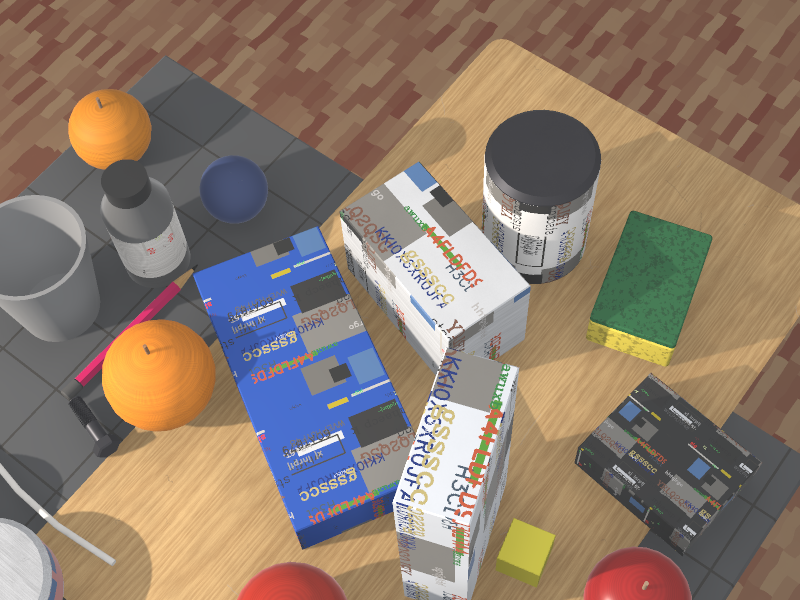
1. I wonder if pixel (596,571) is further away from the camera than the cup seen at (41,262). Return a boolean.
false
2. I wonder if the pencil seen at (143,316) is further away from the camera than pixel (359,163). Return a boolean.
false
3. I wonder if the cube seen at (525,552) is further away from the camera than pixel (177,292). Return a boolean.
false
